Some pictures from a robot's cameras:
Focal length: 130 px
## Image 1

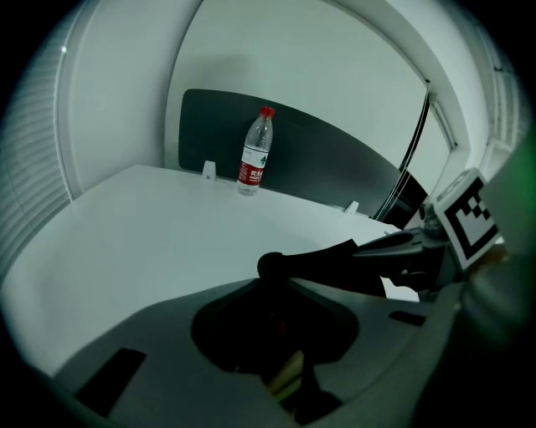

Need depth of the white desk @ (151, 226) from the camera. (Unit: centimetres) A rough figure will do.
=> ~18 cm
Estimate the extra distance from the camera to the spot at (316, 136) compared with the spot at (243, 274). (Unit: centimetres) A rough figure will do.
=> ~14 cm
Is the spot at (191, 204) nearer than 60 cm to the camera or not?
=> yes
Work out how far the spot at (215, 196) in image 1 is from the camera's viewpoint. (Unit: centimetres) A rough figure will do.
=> ~31 cm
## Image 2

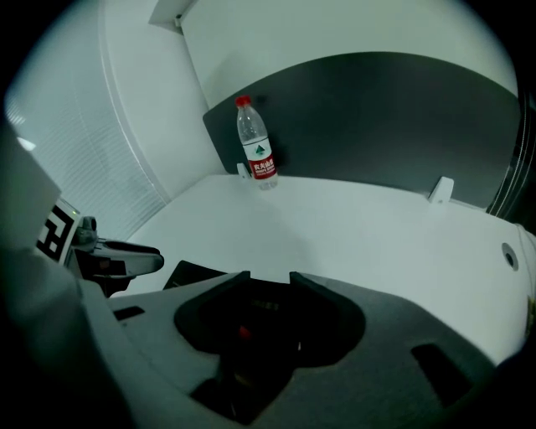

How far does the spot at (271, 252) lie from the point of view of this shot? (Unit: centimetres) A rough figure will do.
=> ~19 cm
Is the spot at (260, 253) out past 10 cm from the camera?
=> yes
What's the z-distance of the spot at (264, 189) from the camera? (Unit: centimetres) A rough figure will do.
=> ~33 cm
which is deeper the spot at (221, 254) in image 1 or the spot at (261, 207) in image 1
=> the spot at (261, 207) in image 1
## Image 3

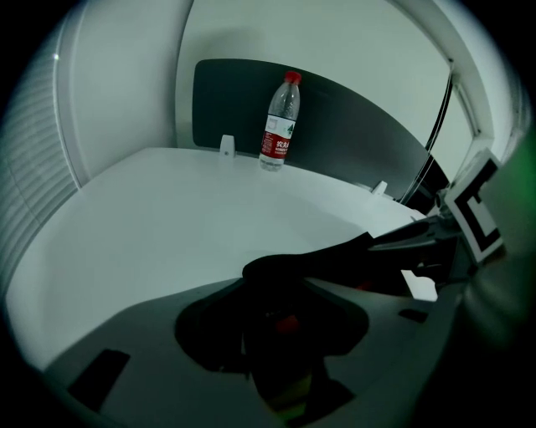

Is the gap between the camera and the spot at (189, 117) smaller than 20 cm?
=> no
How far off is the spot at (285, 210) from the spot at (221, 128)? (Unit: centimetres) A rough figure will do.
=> ~28 cm
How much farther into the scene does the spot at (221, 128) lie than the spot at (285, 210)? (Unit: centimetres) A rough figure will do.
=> ~8 cm
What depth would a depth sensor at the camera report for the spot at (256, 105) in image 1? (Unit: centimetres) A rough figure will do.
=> ~26 cm
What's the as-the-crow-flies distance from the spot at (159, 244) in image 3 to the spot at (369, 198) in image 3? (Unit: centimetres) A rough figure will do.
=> ~52 cm
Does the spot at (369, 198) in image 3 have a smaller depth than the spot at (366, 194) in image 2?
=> no
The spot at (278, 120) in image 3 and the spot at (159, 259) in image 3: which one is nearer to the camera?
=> the spot at (159, 259) in image 3
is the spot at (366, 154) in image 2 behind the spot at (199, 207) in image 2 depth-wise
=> no
